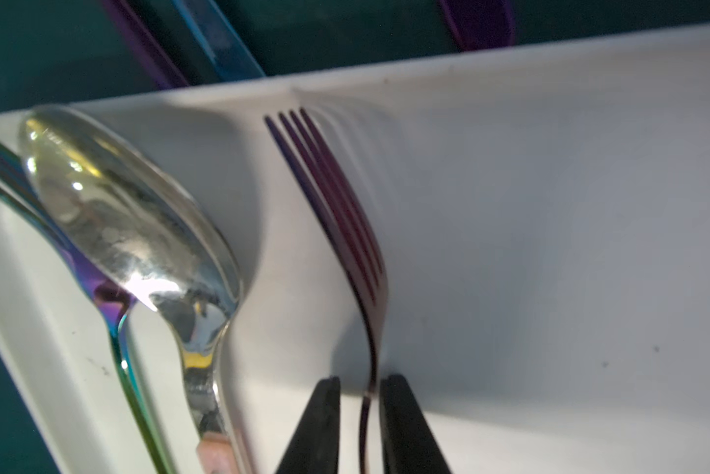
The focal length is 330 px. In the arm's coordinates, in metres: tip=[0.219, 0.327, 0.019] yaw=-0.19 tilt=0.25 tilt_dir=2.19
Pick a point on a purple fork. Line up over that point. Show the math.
Purple fork: at (319, 175)
Spot straight below the gripper: (356, 397)
Error right in the image ≈ -0.008 m
Error up in the image ≈ 0.064 m
Image right, in the arm's axes = (cos(yaw), sin(yaw)) = (cos(-0.19), sin(-0.19)) = (0.982, -0.189)
Image up, in the arm's axes = (-sin(yaw), cos(yaw)) = (0.189, 0.982)
Move = error right * image right + error up * image up = -0.008 * (0.982, -0.189) + 0.064 * (0.189, 0.982) = (0.004, 0.064) m
New position = tip + move = (0.219, 0.327) + (0.004, 0.064) = (0.223, 0.391) m
Distance to move = sqrt(0.004^2 + 0.064^2) = 0.064 m
Lined up to begin with (within 0.02 m)? 0.064 >= 0.02, so no
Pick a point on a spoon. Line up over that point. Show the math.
Spoon: at (129, 218)
Spot straight below the gripper: (356, 397)
Error right in the image ≈ -0.047 m
Error up in the image ≈ 0.055 m
Image right, in the arm's axes = (cos(yaw), sin(yaw)) = (cos(-0.19), sin(-0.19)) = (0.982, -0.189)
Image up, in the arm's axes = (-sin(yaw), cos(yaw)) = (0.189, 0.982)
Move = error right * image right + error up * image up = -0.047 * (0.982, -0.189) + 0.055 * (0.189, 0.982) = (-0.036, 0.063) m
New position = tip + move = (0.219, 0.327) + (-0.036, 0.063) = (0.183, 0.390) m
Distance to move = sqrt((-0.036)^2 + 0.063^2) = 0.073 m
Lined up to begin with (within 0.02 m)? 0.073 >= 0.02, so no
